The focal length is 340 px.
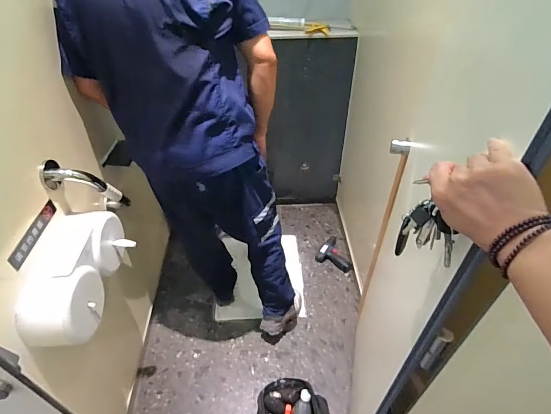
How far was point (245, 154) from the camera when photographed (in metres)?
0.941

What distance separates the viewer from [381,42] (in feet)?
4.380

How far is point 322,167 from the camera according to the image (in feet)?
5.763

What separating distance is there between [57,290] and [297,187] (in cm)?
128.6

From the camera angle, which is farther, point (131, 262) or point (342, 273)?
point (342, 273)

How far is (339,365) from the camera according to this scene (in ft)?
4.214

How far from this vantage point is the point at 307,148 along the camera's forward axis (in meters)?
1.715

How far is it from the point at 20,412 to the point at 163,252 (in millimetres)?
745

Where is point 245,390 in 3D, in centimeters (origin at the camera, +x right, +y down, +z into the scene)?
(-10.8, 67.1, 123.1)

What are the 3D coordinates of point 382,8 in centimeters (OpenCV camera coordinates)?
(40.4, -74.8, 126.8)

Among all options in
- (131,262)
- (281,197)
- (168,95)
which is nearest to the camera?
(168,95)

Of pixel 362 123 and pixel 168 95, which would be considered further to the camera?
pixel 362 123

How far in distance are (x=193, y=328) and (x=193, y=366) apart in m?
0.166

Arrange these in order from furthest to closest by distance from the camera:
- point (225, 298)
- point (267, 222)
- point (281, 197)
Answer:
point (281, 197)
point (225, 298)
point (267, 222)

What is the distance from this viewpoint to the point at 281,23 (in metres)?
1.393

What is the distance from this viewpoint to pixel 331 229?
69.72 inches

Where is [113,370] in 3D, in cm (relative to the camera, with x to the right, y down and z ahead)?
(-53.5, 54.1, 111.2)

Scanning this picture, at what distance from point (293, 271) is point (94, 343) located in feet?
2.814

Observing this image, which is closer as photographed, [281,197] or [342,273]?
[342,273]

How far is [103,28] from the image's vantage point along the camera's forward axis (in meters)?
0.800

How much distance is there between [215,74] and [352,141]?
38.23 inches

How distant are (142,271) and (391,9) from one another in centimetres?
140.2

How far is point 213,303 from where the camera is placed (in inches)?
57.21
